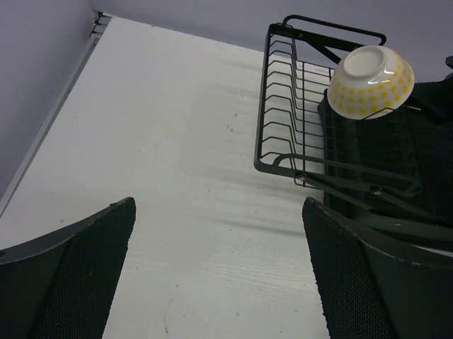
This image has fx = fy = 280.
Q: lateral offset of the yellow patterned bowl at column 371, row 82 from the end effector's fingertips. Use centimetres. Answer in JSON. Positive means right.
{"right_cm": 20.3}
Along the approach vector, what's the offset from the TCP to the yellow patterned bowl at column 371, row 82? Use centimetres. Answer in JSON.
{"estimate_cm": 25.9}
